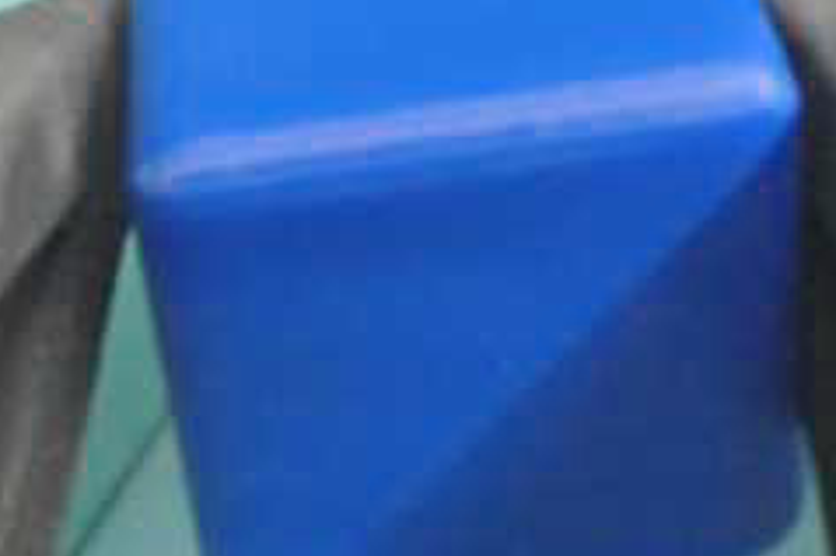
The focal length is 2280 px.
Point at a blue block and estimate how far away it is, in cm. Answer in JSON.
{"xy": [466, 96], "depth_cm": 12.9}
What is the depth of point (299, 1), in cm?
13.8
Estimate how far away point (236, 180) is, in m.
0.127
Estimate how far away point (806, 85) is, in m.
0.134
